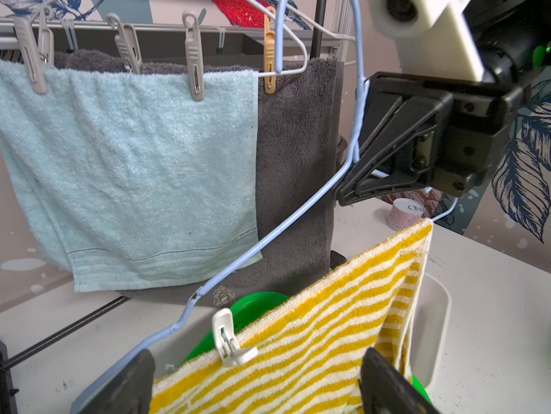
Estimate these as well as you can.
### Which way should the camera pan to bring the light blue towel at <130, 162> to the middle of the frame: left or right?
left

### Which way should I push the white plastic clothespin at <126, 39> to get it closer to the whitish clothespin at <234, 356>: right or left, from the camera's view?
right

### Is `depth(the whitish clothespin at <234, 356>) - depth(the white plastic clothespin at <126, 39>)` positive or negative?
negative

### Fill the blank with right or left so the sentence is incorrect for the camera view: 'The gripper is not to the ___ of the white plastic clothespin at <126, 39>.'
right

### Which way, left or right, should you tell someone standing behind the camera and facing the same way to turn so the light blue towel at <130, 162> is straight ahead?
left

